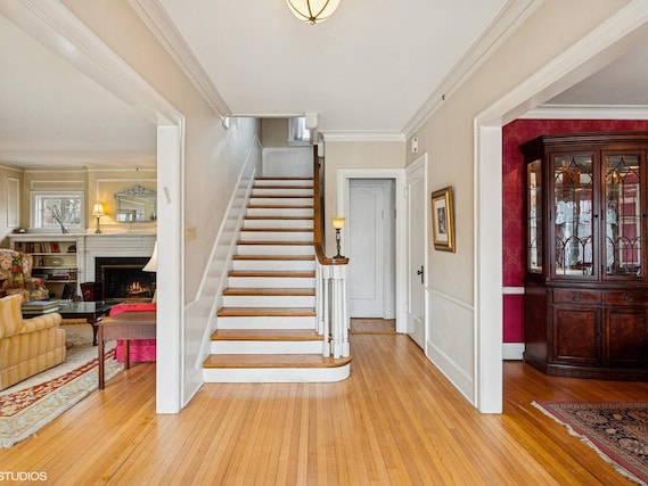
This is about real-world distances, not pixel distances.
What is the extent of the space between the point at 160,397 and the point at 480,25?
11.1 ft

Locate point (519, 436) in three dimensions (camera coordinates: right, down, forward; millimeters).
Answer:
(1257, 1243, 2616)

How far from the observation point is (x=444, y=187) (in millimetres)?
3805

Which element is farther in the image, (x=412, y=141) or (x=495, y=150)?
(x=412, y=141)

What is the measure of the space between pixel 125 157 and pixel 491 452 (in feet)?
22.4

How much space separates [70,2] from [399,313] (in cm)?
474

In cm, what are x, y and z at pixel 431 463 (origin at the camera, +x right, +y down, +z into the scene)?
(60, 125, 229)

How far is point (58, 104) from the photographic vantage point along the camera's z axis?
4.12 m

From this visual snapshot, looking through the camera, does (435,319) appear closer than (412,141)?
Yes

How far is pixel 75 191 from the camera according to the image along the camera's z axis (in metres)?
7.66

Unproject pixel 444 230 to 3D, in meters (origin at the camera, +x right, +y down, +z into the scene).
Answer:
(1.12, -0.12, 3.76)

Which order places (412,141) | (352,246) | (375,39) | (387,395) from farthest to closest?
(352,246)
(412,141)
(387,395)
(375,39)

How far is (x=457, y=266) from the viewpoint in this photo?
138 inches

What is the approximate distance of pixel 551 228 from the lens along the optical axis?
3.83 m

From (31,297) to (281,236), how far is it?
14.8 feet

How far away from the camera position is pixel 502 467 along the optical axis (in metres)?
2.27

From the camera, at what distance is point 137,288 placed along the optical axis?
759 cm

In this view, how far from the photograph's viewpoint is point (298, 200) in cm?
628

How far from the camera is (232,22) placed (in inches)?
101

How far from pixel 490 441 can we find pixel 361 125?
3.62m

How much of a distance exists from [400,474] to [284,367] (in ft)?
5.13

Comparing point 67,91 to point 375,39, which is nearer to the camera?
point 375,39

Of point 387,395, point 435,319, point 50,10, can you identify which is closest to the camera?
point 50,10
